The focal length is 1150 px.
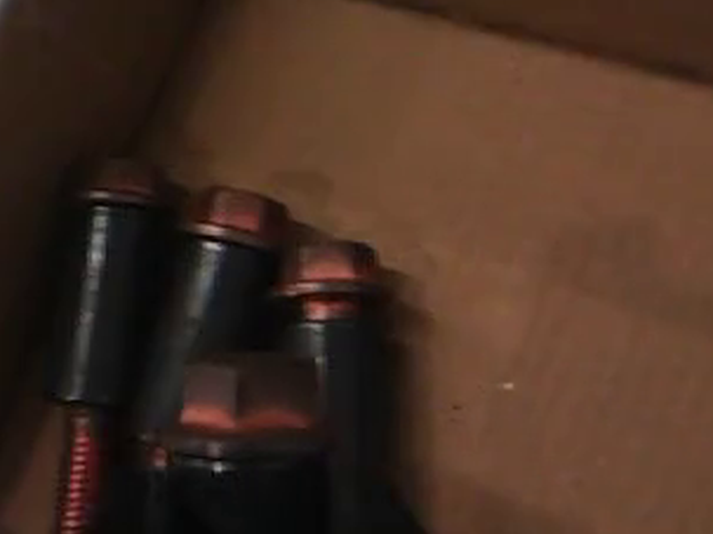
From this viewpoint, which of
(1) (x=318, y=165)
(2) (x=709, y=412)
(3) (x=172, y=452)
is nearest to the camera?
(3) (x=172, y=452)

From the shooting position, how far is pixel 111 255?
18.6 cm

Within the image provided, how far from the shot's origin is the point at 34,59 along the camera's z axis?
17.7 cm

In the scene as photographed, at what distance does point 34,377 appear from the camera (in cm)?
19.9

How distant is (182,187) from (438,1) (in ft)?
0.175

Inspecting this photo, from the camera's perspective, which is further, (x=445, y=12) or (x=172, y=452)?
(x=445, y=12)

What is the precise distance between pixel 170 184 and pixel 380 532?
4.05 inches

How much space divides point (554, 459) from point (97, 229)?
7.9 cm

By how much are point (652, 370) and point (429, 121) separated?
52mm

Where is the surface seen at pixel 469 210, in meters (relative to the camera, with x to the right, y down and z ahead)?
(0.018, -0.009, 0.184)

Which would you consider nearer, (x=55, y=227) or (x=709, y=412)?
(x=709, y=412)

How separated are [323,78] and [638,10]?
55 mm

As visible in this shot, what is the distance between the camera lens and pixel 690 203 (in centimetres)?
17.5

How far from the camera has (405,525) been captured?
0.354ft

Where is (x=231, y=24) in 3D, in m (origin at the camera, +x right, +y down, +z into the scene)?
(-0.022, -0.043, 0.205)

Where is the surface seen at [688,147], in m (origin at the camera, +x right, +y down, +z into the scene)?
(0.048, -0.018, 0.177)

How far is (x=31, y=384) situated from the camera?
0.199 m

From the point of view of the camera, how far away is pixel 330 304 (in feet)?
0.577

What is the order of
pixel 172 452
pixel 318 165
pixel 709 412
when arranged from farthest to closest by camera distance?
pixel 318 165 → pixel 709 412 → pixel 172 452

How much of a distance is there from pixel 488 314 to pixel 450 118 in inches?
1.28

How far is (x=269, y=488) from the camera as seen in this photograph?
105 millimetres

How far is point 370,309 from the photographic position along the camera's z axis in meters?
0.179

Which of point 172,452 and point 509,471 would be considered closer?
point 172,452
